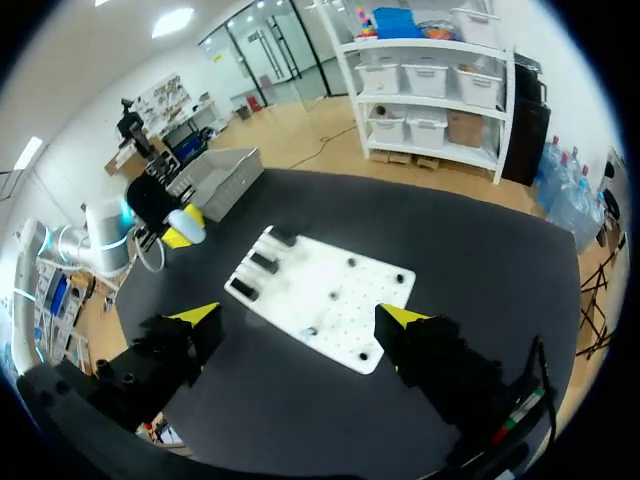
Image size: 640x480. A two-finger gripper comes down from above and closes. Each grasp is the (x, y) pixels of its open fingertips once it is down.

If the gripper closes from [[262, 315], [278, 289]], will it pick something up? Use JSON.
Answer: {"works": false, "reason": "misses"}

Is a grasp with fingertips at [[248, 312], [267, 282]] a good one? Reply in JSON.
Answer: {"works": true}

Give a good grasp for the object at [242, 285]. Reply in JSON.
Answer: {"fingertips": [[243, 301], [255, 283]]}

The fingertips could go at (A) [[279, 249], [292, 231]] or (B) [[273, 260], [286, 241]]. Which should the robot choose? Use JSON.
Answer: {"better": "A", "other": "finger_hits_object"}

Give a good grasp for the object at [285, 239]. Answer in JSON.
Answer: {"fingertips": [[277, 254], [292, 227]]}

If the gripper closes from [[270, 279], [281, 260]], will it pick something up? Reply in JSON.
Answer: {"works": true}

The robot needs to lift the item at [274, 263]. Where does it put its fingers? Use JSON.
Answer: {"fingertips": [[261, 275], [274, 257]]}

